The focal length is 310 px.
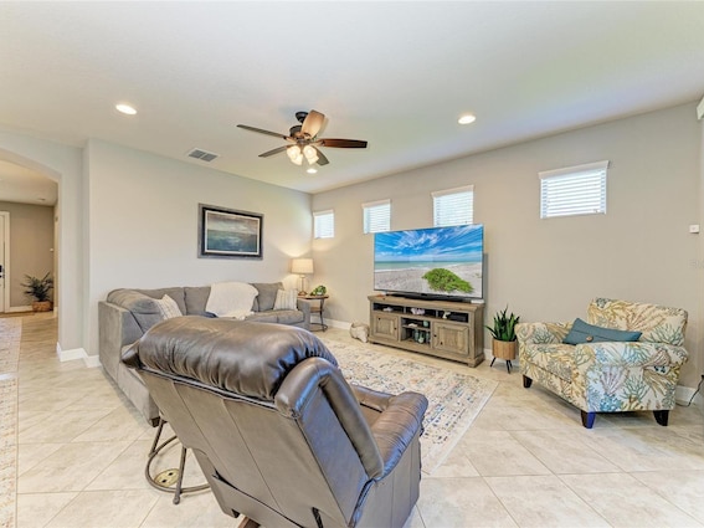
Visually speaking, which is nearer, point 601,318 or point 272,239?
point 601,318

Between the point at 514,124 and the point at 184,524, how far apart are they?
13.8ft

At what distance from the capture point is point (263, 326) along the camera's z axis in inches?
33.8

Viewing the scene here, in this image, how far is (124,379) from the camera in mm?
2622

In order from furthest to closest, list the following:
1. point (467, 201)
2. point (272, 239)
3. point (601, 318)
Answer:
point (272, 239) > point (467, 201) > point (601, 318)

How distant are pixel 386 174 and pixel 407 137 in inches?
61.1

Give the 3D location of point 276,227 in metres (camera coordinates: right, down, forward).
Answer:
(-1.44, -0.67, 5.79)

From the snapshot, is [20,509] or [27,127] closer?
[20,509]

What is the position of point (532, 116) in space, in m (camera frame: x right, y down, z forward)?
(1.79, -1.48, 3.22)

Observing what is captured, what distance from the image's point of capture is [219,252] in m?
4.94

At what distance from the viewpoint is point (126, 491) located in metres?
1.65

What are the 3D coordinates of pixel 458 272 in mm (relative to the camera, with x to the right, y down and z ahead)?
(1403, 115, 4239)

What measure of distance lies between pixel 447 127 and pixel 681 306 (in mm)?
2786

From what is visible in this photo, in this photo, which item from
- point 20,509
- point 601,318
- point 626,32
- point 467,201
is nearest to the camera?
point 20,509

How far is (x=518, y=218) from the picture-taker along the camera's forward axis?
400 centimetres

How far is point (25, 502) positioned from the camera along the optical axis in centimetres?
154

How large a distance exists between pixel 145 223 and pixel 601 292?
5.54 meters

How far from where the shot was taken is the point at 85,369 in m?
3.48

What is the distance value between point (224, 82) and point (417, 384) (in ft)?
10.9

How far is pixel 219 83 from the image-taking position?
8.27 feet

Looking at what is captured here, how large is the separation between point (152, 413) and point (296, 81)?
108 inches

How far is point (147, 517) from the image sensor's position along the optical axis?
149cm

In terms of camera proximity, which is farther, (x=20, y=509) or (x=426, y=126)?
(x=426, y=126)
